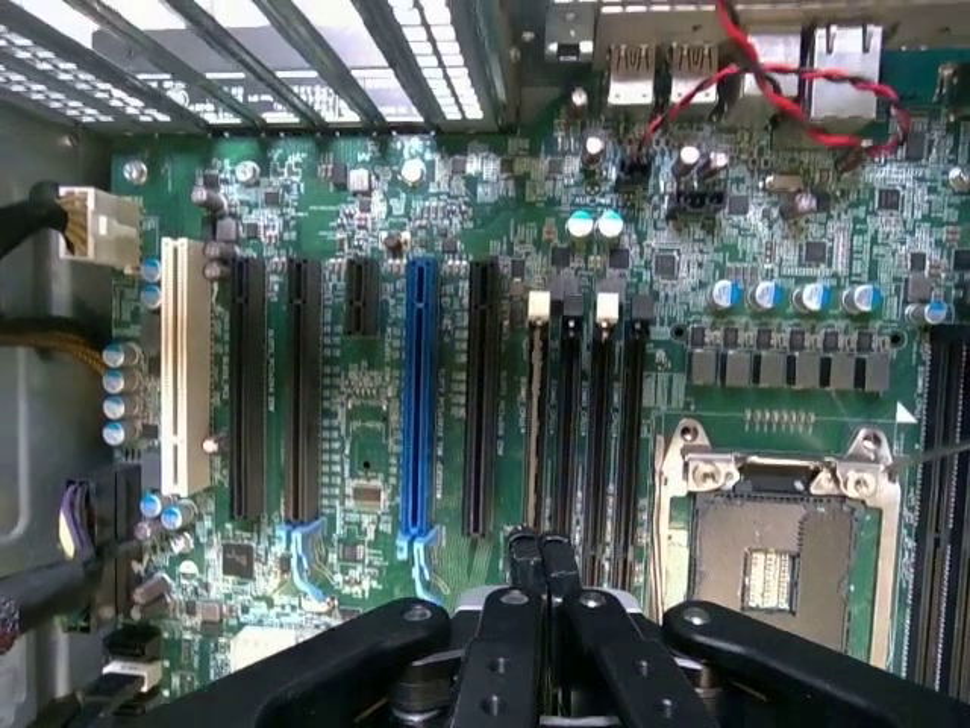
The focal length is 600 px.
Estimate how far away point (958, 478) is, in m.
0.184
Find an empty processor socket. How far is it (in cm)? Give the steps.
Location: (773, 561)
Opposite edges: (658, 536), (898, 548)
Size in pixels = sqrt((898 - 658)^2 + (548 - 536)^2) = 240 px
Actual size ≈ 7.5 cm
Depth = focal length * actual size / size in pixels = 600 * 7.5 / 240 = 18.8 cm
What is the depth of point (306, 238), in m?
0.204
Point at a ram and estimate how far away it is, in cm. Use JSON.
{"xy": [534, 425], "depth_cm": 17.9}
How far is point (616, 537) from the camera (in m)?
0.196
